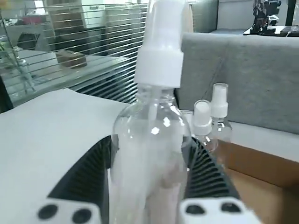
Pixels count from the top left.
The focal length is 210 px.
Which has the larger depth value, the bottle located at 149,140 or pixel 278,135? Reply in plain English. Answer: Pixel 278,135 is further.
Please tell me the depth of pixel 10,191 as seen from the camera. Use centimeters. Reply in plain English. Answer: It's about 38.0 cm away.
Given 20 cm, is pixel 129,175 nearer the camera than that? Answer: Yep
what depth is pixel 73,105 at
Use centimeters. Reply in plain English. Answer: Its depth is about 70.0 cm.
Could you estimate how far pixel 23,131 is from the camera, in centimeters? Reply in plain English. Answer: About 57.8 cm from the camera.
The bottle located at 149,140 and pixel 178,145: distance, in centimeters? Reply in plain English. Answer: I'd say 1.6 cm.
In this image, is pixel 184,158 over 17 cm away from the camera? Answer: Nope
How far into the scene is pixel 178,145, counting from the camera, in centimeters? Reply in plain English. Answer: Estimated at 11.1 cm.
